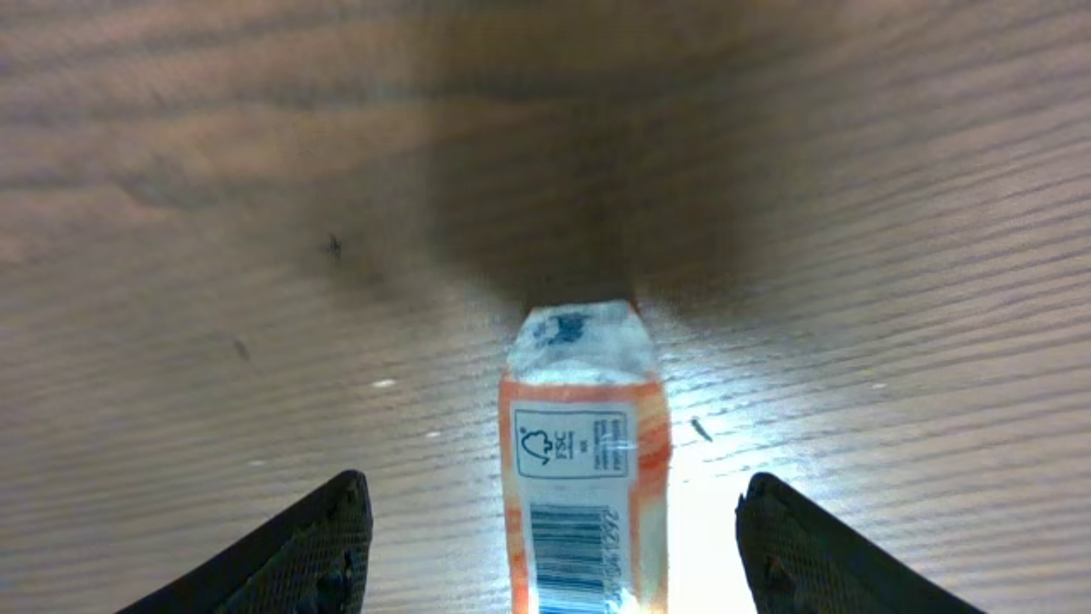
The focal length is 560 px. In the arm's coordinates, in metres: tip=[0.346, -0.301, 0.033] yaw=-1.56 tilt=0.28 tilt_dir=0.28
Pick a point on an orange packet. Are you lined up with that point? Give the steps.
Orange packet: at (585, 420)
Where the gripper would land: (544, 503)
Offset right in the image ≈ 0.007 m
Offset up in the image ≈ 0.020 m
Image right, in the arm's axes = (cos(yaw), sin(yaw)) = (cos(-1.56), sin(-1.56)) = (0.011, -1.000)
Image up, in the arm's axes = (-sin(yaw), cos(yaw)) = (1.000, 0.011)
Move = offset right · image right + offset up · image up = 0.007 · (0.011, -1.000) + 0.020 · (1.000, 0.011) = (0.020, -0.007) m
Goal = tip + move = (0.346, -0.301) + (0.020, -0.007) = (0.366, -0.308) m
Distance to move = √(0.020² + (-0.007)²) = 0.021 m
Lined up (within 0.02 m)? 0.021 ≥ 0.02, so no
